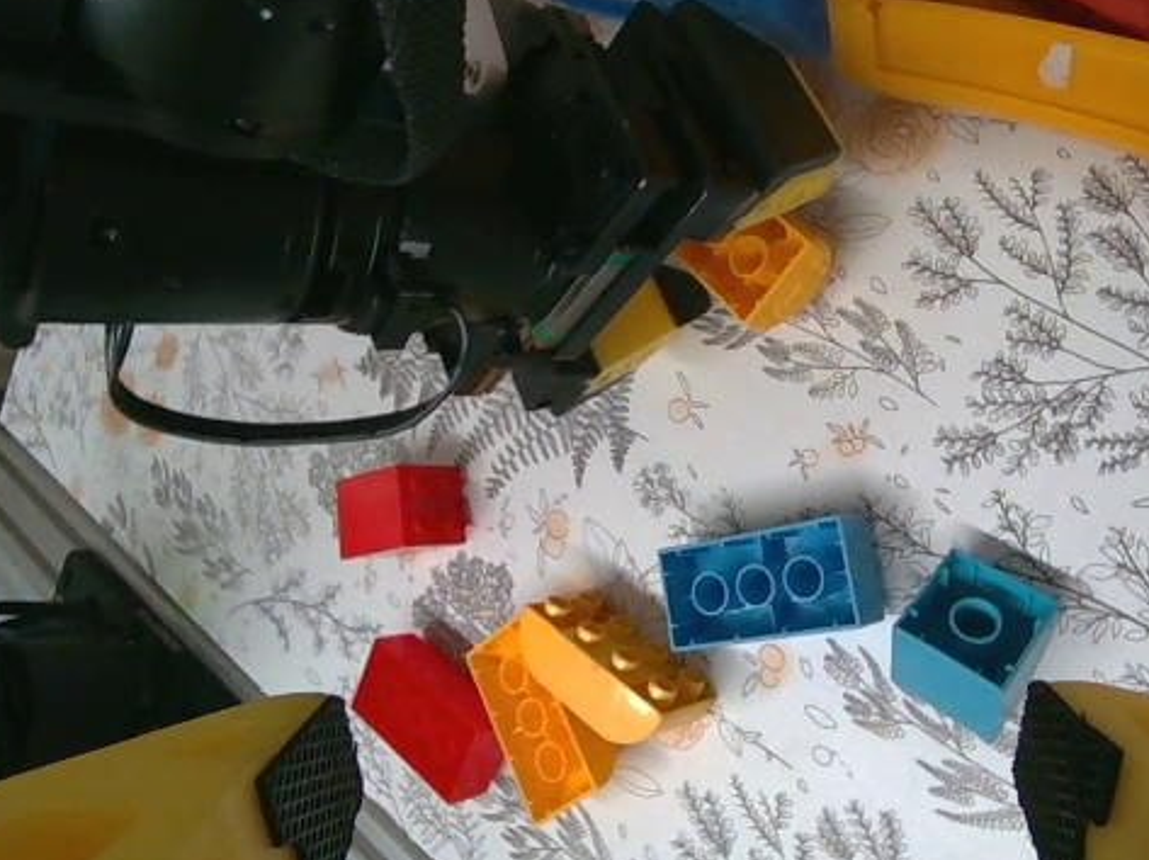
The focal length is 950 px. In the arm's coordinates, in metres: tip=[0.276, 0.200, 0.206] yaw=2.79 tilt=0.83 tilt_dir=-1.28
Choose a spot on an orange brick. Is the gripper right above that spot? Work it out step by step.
Orange brick: at (759, 261)
Spot straight below the gripper: (1078, 611)
Gap right in the image ≈ -0.078 m
Gap up in the image ≈ 0.105 m
Image right, in the arm's axes = (cos(yaw), sin(yaw)) = (cos(2.79), sin(2.79)) = (-0.939, 0.344)
Image up, in the arm's axes = (-sin(yaw), cos(yaw)) = (-0.344, -0.939)
Move = gap right × image right + gap up × image up = -0.078 × (-0.939, 0.344) + 0.105 × (-0.344, -0.939) = (0.037, -0.125) m
Target = tip + move = (0.276, 0.200) + (0.037, -0.125) = (0.313, 0.075) m
Length of the move = √(0.037² + (-0.125)²) = 0.130 m
Lined up (within 0.02 m)? 0.130 ≥ 0.02, so no
